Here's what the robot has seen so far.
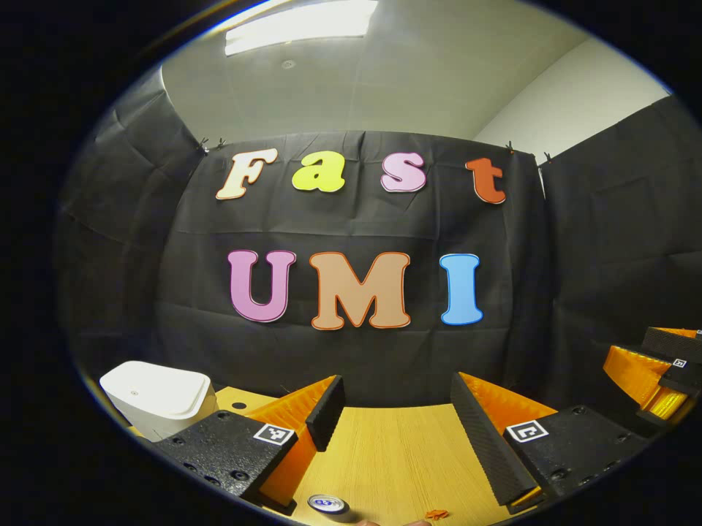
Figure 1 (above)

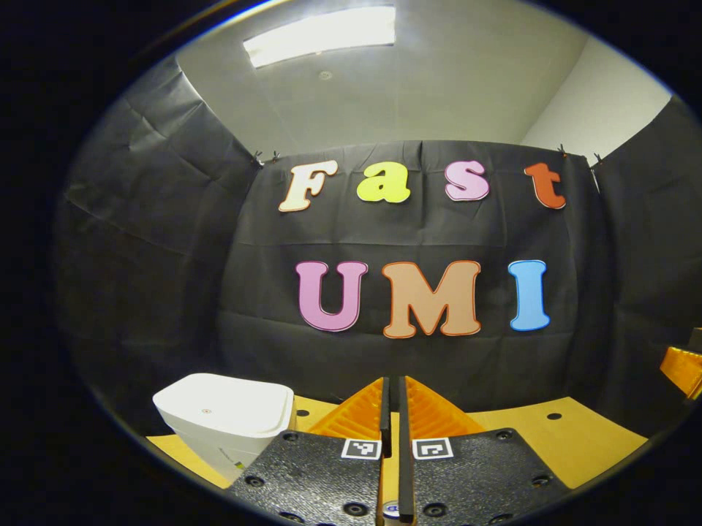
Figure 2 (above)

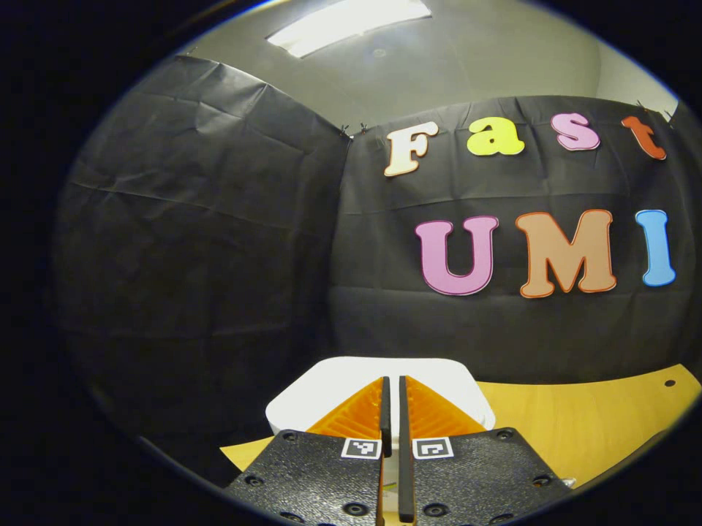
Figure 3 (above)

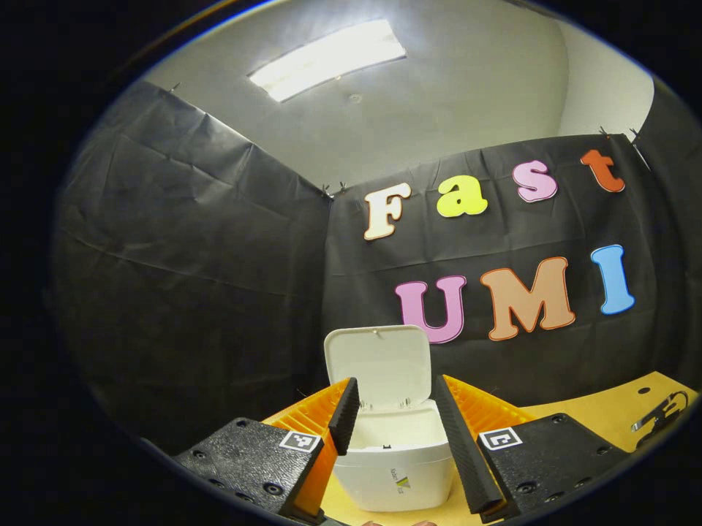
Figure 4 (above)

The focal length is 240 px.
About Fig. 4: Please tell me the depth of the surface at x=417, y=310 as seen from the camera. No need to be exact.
Looks like 929 mm.
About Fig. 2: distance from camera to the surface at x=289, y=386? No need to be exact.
It's about 848 mm away.
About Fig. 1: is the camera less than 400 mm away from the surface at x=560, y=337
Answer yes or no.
No.
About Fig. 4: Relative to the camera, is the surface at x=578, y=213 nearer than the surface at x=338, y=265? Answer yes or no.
Yes.
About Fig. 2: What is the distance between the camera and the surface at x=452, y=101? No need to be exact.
About 1249 mm from the camera.
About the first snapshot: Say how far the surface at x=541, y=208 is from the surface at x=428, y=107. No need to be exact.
About 1392 mm apart.
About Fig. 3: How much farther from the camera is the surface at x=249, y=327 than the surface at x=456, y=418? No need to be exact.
My estimate is 581 mm.
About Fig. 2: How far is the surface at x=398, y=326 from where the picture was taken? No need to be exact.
Approximately 780 mm.
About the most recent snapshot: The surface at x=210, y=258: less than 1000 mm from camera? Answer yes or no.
Yes.
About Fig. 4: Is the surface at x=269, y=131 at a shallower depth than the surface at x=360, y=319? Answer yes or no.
No.
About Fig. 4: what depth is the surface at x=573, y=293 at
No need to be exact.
It's 527 mm away.
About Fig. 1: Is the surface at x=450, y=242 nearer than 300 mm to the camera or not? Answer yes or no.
No.
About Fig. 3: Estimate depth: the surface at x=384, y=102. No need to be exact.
About 1584 mm.
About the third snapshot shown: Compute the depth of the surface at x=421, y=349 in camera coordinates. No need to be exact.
Estimated at 817 mm.
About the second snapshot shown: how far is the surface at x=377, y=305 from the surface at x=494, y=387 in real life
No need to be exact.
572 mm or so.
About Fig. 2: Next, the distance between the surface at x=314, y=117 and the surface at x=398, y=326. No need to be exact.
2032 mm
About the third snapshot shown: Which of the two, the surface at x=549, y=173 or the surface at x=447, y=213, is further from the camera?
The surface at x=447, y=213 is the farther one.
